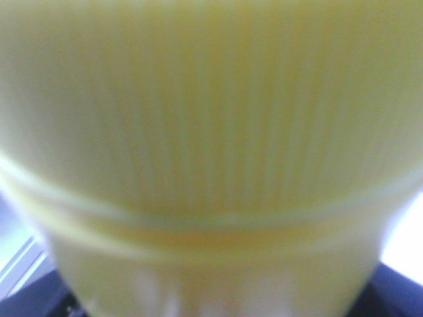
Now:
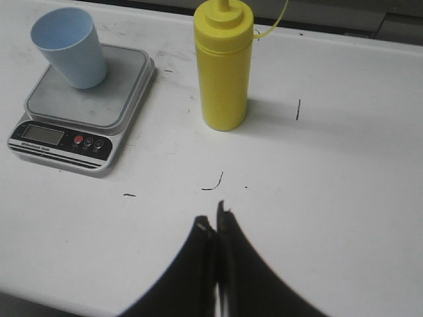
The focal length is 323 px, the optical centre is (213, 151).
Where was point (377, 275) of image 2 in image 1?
out of view
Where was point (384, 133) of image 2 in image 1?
out of view
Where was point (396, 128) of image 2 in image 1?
out of view
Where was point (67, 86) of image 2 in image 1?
out of view
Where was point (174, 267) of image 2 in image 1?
on the gripper
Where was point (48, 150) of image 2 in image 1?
out of view
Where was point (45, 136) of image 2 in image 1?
out of view
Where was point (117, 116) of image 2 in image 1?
out of view
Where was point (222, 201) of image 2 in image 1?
out of view
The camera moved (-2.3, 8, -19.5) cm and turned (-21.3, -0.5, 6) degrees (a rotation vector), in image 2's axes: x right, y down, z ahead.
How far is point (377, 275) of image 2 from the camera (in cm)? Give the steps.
Same point in image 1: out of view, so can't triangulate
Depth by eye ≈ 34.4 cm
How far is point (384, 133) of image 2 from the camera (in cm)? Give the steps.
Same point in image 1: out of view, so can't triangulate
Depth by eye ≈ 43.3 cm
